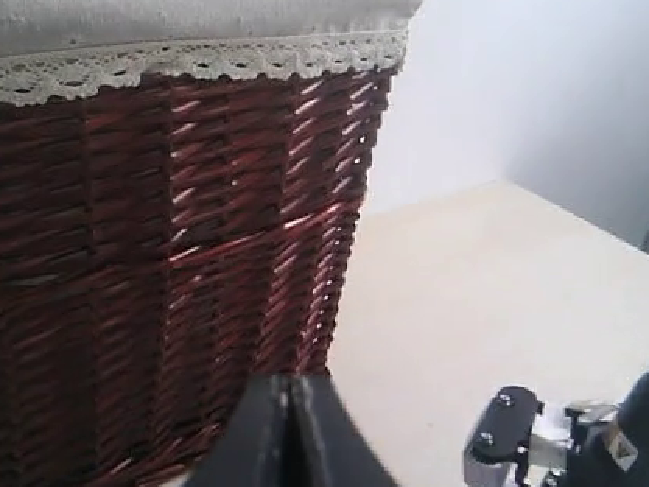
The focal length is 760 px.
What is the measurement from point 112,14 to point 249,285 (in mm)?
218

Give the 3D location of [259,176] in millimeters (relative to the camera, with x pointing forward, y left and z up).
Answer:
(469, 40, 41)

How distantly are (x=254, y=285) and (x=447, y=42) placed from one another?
491 millimetres

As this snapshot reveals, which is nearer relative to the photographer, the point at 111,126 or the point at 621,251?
the point at 111,126

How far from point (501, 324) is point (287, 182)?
402 millimetres

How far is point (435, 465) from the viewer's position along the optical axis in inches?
24.60

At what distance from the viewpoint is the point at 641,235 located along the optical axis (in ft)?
4.940

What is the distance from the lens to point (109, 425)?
0.496 m

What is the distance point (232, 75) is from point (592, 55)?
812mm

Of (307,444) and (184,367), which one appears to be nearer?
(307,444)

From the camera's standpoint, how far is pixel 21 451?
1.518 ft

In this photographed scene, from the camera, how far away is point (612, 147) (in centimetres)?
126.1

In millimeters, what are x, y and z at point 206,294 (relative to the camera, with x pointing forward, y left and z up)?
(490, 76, -33)

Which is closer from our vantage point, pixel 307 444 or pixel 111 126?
pixel 307 444

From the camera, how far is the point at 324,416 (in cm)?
10.1

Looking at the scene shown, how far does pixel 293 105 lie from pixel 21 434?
256 mm

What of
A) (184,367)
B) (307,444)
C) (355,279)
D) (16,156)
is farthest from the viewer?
(355,279)

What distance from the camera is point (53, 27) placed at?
335 mm

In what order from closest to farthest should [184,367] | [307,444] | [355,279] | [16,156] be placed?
[307,444] < [16,156] < [184,367] < [355,279]

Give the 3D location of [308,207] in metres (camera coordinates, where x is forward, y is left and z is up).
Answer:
(0.516, 0.011, 0.024)

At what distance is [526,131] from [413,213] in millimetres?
225

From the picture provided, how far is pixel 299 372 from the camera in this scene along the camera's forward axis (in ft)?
2.029

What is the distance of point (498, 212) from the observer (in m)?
1.034
